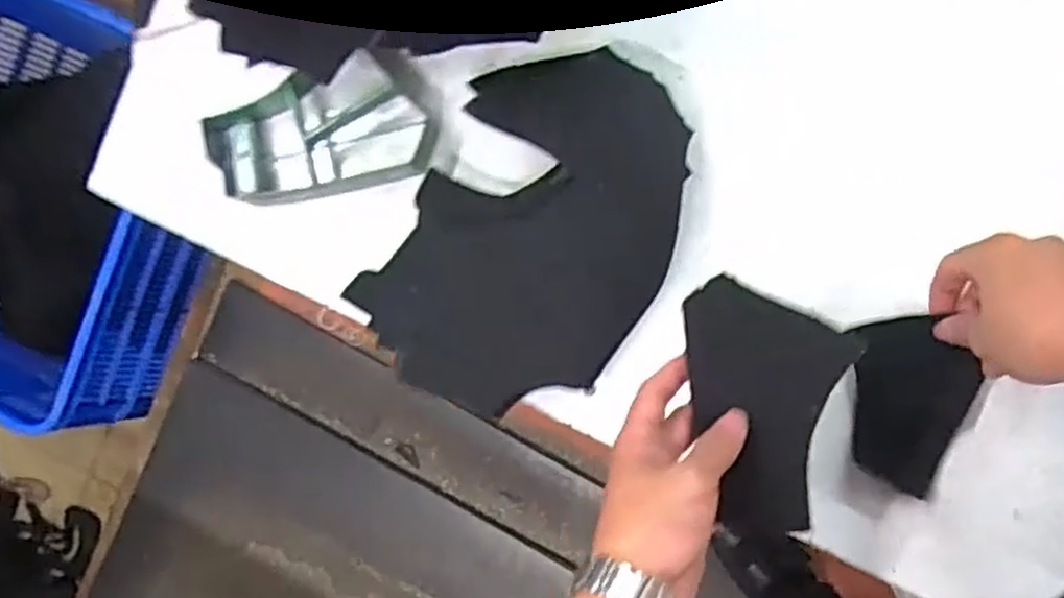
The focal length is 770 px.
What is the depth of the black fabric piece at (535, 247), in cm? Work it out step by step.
Edges: (640, 68), (436, 395)
Actual span: about 27.5 cm
Apparent span = sqrt((640 - 436)^2 + (395 - 68)^2) = 385 px
Depth = focal length * actual span / apparent span = 770 * 27.5 / 385 = 55.0 cm
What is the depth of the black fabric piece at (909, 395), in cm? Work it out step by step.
Edges: (918, 315), (918, 499)
Actual span: about 12.6 cm
Apparent span = 499 - 315 = 184 px
Depth = focal length * actual span / apparent span = 770 * 12.6 / 184 = 52.7 cm
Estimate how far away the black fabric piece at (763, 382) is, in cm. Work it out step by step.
Edges: (764, 295), (764, 535)
Actual span: about 14.4 cm
Apparent span = 535 - 295 = 240 px
Depth = focal length * actual span / apparent span = 770 * 14.4 / 240 = 46.2 cm
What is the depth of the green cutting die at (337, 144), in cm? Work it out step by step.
Edges: (208, 156), (426, 113)
Actual span: about 16.7 cm
Apparent span = sqrt((426 - 208)^2 + (156 - 113)^2) = 222 px
Depth = focal length * actual span / apparent span = 770 * 16.7 / 222 = 57.9 cm
